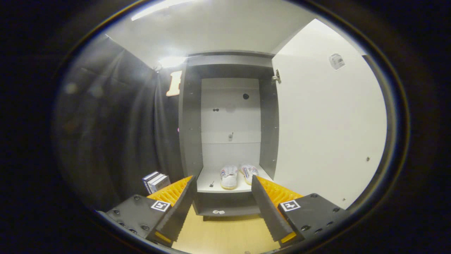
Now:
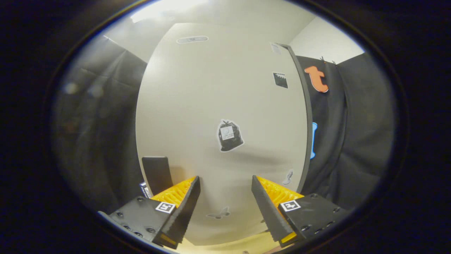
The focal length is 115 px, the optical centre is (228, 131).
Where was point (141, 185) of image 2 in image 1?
[144, 179]
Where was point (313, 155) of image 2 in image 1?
hidden
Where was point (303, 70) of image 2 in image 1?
hidden
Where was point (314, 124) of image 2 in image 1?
hidden
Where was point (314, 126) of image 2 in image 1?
hidden
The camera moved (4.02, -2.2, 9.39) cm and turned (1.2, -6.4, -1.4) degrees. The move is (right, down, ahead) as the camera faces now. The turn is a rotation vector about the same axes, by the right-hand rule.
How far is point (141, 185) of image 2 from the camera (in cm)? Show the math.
In image 1: (144, 179)
Lens distortion: too large to triangulate
Estimated depth: about 41.5 cm
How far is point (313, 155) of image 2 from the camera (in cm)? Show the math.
In image 1: hidden, so can't triangulate
Estimated depth: about 65.9 cm
